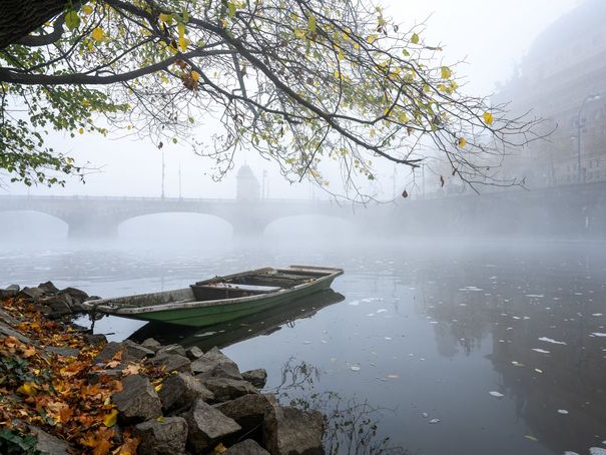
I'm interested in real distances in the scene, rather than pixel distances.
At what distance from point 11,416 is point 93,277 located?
17.7 m

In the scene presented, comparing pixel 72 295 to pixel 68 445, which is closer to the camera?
pixel 68 445

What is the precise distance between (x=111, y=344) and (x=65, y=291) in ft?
20.7

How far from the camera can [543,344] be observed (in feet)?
23.3

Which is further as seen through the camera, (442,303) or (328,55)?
(442,303)

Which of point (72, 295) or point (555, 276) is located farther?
point (555, 276)

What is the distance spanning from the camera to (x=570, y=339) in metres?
7.32

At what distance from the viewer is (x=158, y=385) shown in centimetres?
417

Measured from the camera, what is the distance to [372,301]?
461 inches

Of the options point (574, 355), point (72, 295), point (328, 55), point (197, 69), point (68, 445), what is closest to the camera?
point (68, 445)

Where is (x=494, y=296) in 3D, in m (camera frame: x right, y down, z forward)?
(6.10, 2.18, 12.07)

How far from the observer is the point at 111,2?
3.73 meters

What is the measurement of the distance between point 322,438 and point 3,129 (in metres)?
7.81

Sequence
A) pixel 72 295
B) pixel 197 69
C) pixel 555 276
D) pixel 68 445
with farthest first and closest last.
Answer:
pixel 555 276 → pixel 72 295 → pixel 197 69 → pixel 68 445

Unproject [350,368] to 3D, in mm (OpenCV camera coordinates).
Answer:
(763, 2281, 6138)

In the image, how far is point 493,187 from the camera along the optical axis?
152 ft

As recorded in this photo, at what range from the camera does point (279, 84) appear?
3757mm

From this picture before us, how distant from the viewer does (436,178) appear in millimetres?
56275

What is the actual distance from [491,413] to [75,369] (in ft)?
16.4

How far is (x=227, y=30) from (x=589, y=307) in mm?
11192

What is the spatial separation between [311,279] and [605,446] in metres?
8.34

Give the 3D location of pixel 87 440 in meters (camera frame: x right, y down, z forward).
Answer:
(-1.62, 1.60, 2.85)

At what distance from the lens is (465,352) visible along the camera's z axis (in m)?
6.90
